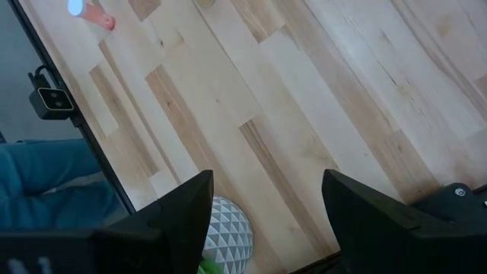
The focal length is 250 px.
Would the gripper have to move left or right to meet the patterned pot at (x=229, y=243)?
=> left
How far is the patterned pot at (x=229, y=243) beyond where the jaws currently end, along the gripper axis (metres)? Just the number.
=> 0.12
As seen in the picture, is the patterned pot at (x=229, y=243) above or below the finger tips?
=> below
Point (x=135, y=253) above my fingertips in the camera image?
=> no
